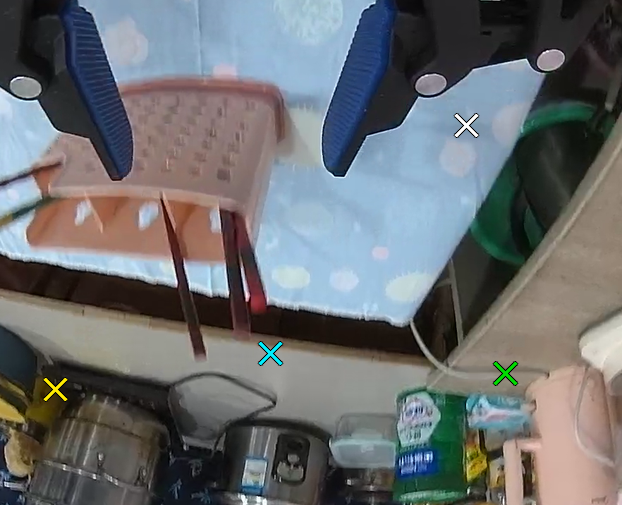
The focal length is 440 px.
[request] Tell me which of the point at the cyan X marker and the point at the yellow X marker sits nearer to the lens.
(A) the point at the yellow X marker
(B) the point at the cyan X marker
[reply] B
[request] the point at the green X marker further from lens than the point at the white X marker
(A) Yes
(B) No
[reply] A
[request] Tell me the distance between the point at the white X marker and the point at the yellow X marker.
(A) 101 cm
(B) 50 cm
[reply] A
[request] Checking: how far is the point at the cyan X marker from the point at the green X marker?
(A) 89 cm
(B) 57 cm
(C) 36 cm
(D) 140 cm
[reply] C
